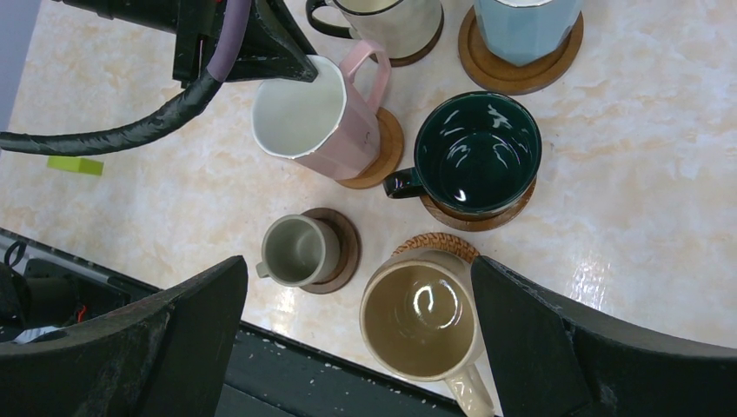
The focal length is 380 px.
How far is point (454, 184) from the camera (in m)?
0.343
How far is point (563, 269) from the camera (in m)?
0.326
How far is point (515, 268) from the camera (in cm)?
33.9
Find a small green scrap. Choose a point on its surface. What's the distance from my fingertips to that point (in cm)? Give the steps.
Where the fingertips would meet: pixel (358, 263), depth ≈ 14.9 cm
Small green scrap: pixel (75, 166), depth ≈ 49.3 cm
Forward = object depth - fingertip depth = 49.3 - 14.9 = 34.4 cm
Right of the fingertips ≈ -38.6 cm
Down from the fingertips ≈ -8.0 cm
Distance = sqrt(forward^2 + right^2 + down^2) = sqrt(34.4^2 + (-38.6)^2 + (-8.0)^2) = 52.3 cm
